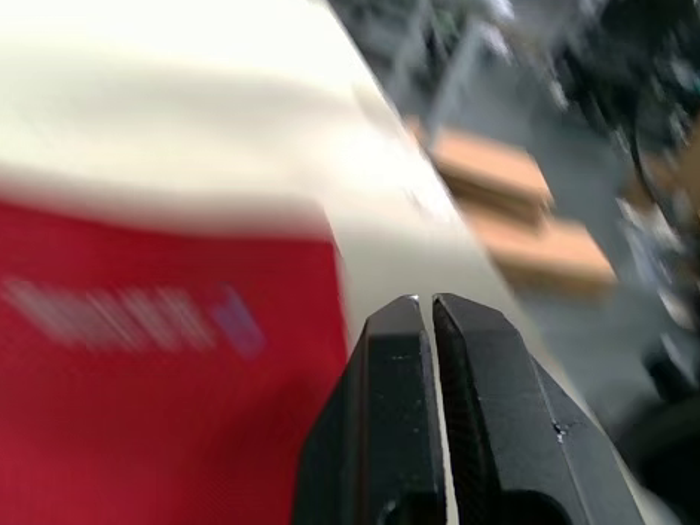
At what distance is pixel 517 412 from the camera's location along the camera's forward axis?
0.064 m

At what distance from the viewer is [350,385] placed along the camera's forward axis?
0.072 m

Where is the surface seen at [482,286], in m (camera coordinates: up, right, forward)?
(-0.011, 0.061, 0.266)

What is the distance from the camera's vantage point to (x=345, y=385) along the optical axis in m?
0.073

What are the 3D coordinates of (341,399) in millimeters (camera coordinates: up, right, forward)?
(-17, -1, 70)

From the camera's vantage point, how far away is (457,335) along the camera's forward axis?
0.076 m

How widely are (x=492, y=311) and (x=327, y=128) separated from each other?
0.908 feet

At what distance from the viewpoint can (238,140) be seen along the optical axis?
0.300 m

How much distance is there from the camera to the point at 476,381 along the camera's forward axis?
67 millimetres

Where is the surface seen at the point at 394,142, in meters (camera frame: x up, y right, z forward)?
(0.075, 0.028, 0.364)

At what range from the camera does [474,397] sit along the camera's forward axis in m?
0.065

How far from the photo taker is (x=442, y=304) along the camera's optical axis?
8.9 centimetres

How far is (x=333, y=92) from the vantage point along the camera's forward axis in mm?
394
